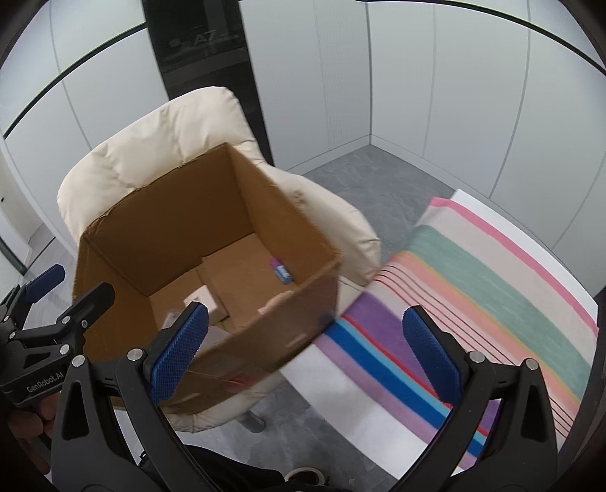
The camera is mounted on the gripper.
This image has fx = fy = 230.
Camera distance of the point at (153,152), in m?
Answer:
0.424 meters.
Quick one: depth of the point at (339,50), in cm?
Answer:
92.4 centimeters.
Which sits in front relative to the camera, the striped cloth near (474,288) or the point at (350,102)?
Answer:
The striped cloth near (474,288).
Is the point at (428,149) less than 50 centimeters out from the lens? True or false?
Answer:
False.
